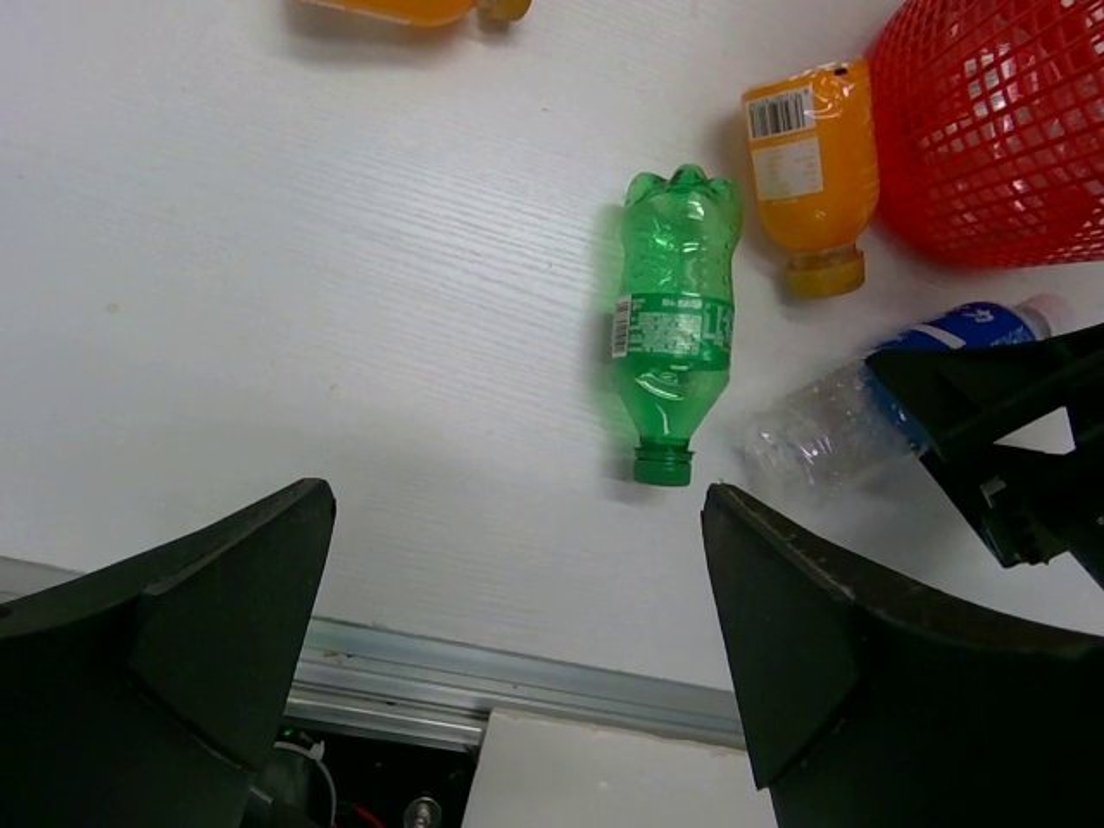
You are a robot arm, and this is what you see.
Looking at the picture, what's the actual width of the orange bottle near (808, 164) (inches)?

It measures about 2.3 in.

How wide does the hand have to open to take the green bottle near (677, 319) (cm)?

I'd put it at 5.8 cm.

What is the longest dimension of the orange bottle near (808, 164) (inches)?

I'd say 4.4 in.

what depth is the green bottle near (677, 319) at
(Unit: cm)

I'd say 32.2 cm.

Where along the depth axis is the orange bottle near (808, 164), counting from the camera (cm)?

Roughly 33.6 cm from the viewpoint.

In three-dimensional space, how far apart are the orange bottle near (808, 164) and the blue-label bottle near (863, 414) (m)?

Close to 0.156 m.

